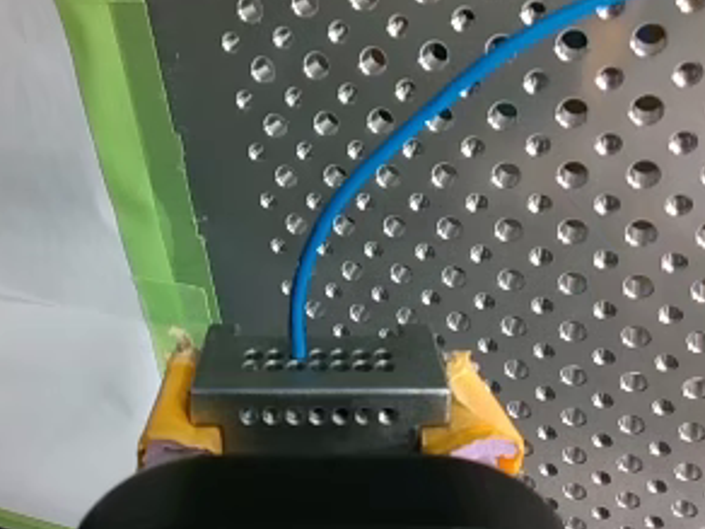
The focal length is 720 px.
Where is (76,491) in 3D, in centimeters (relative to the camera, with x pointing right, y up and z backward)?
(-17.9, -14.7, -46.0)

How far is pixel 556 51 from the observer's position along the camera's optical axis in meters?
0.22

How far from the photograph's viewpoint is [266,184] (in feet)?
0.91

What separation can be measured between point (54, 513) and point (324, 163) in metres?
0.37

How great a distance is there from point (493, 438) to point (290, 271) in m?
0.20

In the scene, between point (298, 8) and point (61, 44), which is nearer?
point (298, 8)

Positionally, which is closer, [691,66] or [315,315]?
[691,66]

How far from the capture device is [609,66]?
0.21 meters

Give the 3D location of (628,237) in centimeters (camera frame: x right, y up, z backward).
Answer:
(8.8, 0.8, -24.0)

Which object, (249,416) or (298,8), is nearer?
(249,416)

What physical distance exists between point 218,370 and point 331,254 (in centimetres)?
17.6

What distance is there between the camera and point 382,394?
0.10 metres

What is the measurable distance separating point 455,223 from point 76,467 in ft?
1.03

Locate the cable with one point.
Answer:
(389, 148)

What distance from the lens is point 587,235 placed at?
0.797 ft

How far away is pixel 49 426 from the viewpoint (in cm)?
43.5

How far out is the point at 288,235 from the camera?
0.936 feet

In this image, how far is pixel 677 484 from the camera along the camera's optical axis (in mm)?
283
